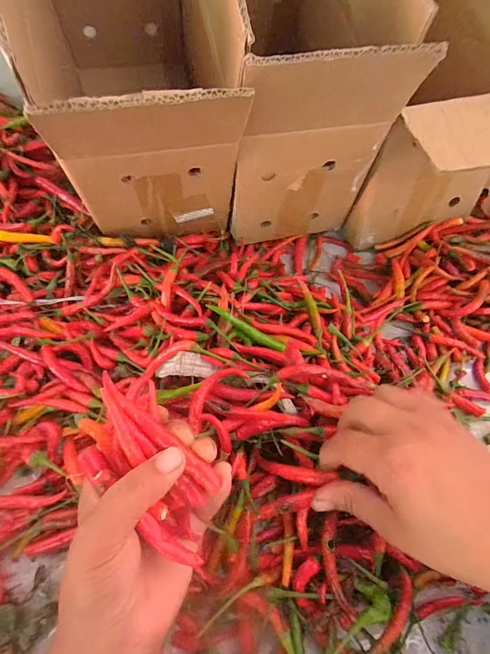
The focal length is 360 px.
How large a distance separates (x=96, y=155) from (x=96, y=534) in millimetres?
263

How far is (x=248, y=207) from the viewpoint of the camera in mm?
400

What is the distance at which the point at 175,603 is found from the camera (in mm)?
199

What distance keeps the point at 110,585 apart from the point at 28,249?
352mm

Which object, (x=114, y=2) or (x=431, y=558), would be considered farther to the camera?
(x=114, y=2)

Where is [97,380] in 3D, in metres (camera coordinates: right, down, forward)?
(-0.137, 0.050, 0.332)

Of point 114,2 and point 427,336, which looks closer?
point 427,336

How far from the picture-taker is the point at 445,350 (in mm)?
377

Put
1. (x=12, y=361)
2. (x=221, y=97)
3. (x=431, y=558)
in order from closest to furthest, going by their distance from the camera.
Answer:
(x=431, y=558) < (x=221, y=97) < (x=12, y=361)

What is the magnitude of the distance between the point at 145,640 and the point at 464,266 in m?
0.44

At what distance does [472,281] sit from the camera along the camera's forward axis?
39.7 centimetres

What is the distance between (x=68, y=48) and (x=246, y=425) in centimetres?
51.0

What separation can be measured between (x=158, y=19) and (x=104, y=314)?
376mm

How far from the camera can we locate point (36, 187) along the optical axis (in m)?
0.42

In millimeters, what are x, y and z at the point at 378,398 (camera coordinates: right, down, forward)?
(91, 48, 242)

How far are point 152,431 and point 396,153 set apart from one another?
35.1 centimetres

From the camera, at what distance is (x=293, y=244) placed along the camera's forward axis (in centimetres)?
47.4

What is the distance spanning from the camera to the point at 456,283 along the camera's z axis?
406mm

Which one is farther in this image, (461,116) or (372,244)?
(372,244)

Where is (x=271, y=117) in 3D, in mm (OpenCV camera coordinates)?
(22, -167, 285)

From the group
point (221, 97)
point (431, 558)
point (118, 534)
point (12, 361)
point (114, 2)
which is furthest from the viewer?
point (114, 2)

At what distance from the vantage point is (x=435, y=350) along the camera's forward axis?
0.38 metres

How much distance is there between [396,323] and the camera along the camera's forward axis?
0.40 m
